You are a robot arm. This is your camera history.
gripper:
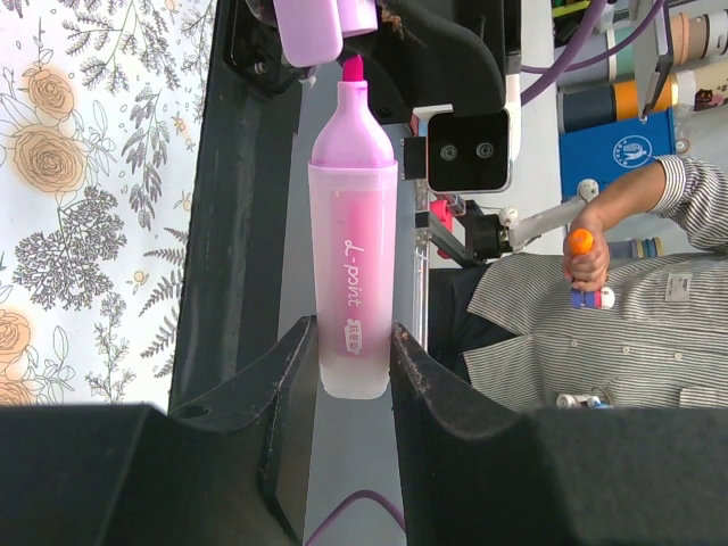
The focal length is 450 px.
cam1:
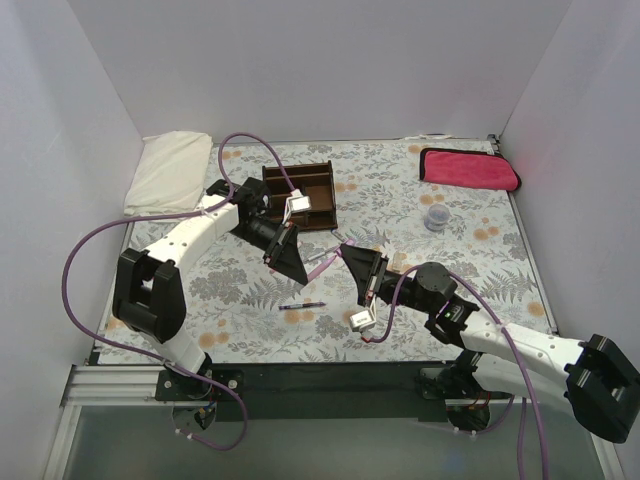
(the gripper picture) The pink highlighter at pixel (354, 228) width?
2.3 centimeters.
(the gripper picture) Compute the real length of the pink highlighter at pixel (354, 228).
10.2 centimeters.
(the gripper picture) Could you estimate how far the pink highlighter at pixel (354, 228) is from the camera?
11.9 centimeters.
